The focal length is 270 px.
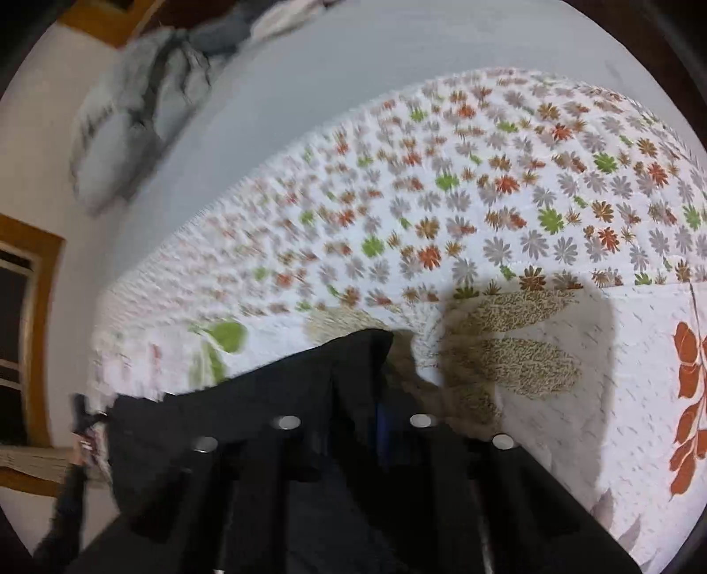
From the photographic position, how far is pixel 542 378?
0.09 meters

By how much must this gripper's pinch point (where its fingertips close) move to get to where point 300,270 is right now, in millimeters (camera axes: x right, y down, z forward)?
(-38, -57, 57)

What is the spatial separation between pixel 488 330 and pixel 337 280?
92 millimetres

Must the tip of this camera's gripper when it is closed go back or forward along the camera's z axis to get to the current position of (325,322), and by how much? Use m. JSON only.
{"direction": "forward", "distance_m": 0.034}

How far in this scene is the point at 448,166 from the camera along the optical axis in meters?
0.14

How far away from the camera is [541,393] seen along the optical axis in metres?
0.09

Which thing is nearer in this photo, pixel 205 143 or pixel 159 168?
pixel 205 143

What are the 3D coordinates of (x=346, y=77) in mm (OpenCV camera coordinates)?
(-8, -247, 227)

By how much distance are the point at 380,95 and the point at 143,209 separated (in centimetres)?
82.5

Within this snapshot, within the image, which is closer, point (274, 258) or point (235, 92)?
point (274, 258)

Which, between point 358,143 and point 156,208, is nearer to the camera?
point 358,143

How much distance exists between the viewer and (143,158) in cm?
62.3

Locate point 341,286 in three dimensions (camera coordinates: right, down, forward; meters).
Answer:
(-0.007, -0.008, 0.163)

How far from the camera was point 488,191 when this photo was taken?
120mm

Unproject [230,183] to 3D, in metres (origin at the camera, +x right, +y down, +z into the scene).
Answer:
(-0.157, -0.150, 0.300)

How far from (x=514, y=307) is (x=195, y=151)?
62.3 cm

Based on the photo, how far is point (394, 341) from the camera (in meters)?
0.14

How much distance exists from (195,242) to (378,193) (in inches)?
11.23

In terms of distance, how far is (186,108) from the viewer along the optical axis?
55.1 centimetres

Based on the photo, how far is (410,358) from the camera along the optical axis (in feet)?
0.43

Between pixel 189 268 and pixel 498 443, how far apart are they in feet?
1.23

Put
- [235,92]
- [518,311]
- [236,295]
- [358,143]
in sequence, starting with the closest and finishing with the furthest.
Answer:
[518,311]
[358,143]
[236,295]
[235,92]

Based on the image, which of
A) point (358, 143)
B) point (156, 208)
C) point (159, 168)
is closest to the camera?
point (358, 143)

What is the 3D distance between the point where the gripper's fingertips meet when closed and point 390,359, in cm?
2.1

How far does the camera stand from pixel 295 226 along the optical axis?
201 mm

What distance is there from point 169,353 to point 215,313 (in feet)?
0.48

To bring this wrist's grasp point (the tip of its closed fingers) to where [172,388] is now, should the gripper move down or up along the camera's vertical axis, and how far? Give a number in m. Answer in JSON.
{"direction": "down", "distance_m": 0.078}
